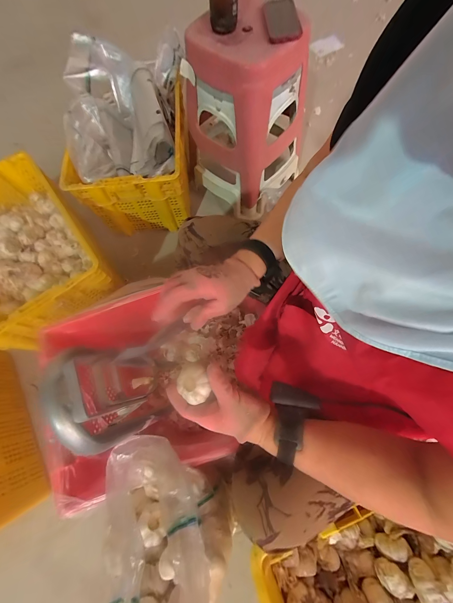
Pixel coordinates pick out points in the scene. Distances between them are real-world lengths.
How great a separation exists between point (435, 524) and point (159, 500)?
0.410m

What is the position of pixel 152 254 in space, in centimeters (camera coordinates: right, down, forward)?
(-29.8, -19.1, 96.4)

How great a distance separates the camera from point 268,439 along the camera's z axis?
1.003ft

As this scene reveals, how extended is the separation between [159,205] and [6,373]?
28.96 inches

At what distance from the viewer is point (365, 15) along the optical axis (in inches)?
49.15

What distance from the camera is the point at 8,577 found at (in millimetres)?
637

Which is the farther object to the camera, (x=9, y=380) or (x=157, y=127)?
(x=9, y=380)

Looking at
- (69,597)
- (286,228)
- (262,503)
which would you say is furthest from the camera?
(69,597)

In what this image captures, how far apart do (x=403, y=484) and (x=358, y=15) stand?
1.969 metres

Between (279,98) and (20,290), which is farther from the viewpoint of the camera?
(20,290)

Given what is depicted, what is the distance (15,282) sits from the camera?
0.698 m

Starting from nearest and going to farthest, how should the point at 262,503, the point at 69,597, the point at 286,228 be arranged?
the point at 286,228, the point at 262,503, the point at 69,597

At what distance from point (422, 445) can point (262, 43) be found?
92.2 centimetres

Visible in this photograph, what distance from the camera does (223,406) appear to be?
0.312 meters

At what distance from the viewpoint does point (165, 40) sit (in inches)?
27.25

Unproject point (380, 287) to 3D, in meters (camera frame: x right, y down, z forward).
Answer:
(0.123, -0.011, 0.190)

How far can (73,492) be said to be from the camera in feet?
1.556

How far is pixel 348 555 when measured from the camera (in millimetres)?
448

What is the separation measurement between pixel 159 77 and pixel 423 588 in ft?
4.353

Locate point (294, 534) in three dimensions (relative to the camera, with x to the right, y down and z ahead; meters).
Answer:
(0.082, 0.282, 0.287)

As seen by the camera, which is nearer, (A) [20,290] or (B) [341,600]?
(B) [341,600]

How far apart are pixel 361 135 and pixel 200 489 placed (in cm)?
57.1

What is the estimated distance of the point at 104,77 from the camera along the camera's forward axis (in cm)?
74.2
